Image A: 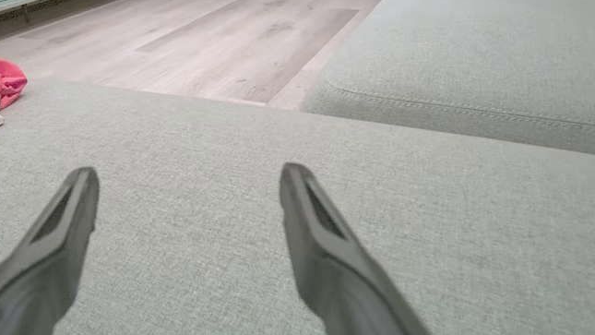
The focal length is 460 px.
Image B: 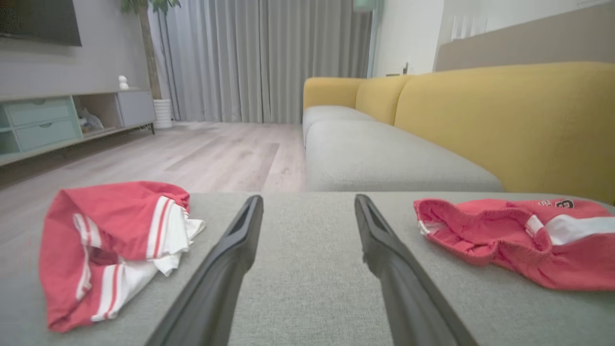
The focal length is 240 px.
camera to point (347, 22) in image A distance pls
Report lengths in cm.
213.3
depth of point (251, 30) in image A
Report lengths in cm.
205.1
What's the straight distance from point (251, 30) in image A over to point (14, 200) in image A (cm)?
187.6
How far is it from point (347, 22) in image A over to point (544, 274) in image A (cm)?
200.0
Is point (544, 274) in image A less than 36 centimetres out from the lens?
yep
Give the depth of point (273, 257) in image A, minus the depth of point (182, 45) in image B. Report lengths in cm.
-303.1
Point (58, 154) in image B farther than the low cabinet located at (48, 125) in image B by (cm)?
37.1
